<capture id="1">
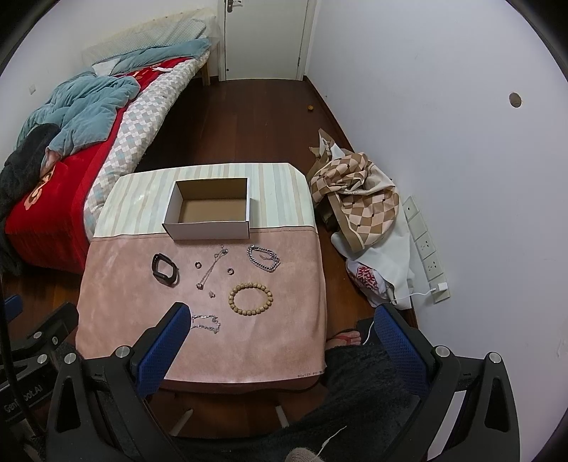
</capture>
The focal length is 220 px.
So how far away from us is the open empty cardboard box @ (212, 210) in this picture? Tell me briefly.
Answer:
The open empty cardboard box @ (212, 210) sits about 49.5 cm away.
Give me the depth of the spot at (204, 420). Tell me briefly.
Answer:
I'd estimate 57.0 cm.
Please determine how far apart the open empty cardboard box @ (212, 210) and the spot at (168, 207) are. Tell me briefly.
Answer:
About 10.9 cm, straight-line.
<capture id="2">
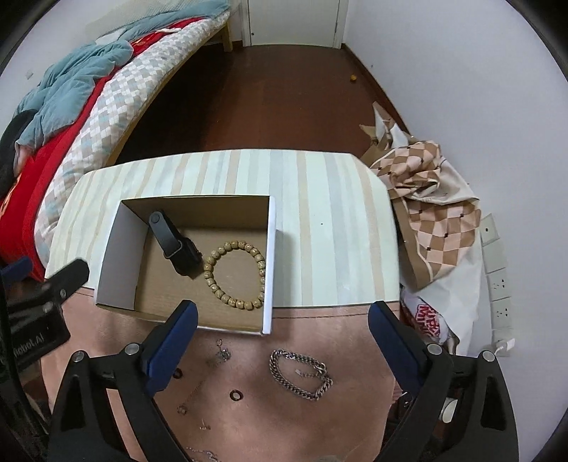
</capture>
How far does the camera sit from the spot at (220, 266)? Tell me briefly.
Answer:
Approximately 23.7 cm.
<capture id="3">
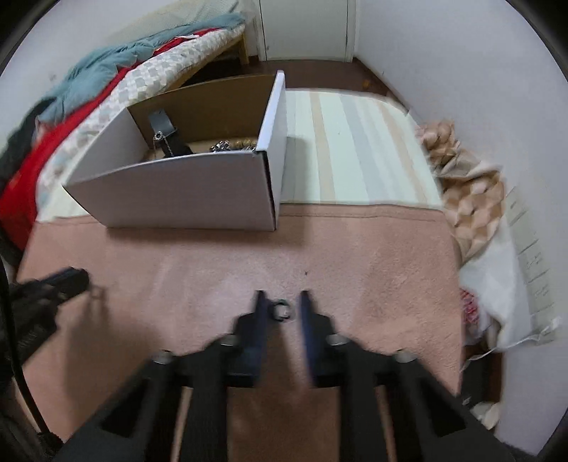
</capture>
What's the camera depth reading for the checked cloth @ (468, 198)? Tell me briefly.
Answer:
Approximately 42.2 cm.
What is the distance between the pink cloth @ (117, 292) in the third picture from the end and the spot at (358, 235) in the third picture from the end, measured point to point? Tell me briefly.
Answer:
About 77.1 cm apart.
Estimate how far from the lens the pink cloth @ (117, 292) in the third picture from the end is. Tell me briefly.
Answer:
Roughly 37.2 cm from the viewpoint.
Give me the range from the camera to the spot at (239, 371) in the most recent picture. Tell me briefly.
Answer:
6.7 cm.
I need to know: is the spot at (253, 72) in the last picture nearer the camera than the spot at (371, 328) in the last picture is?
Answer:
nope
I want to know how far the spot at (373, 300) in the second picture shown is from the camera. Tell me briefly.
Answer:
The depth is 22.5 cm.
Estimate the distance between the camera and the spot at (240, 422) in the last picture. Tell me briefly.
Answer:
Depth: 9.3 cm.
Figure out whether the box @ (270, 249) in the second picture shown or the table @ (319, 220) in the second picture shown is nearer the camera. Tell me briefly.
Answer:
The box.
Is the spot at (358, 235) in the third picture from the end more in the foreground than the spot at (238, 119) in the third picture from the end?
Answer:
yep
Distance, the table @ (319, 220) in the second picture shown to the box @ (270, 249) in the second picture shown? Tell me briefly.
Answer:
Roughly 10.7 cm in a straight line.
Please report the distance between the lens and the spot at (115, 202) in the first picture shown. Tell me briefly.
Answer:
I'd estimate 48.2 cm.
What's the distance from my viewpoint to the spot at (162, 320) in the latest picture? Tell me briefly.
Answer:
Approximately 12.4 cm.
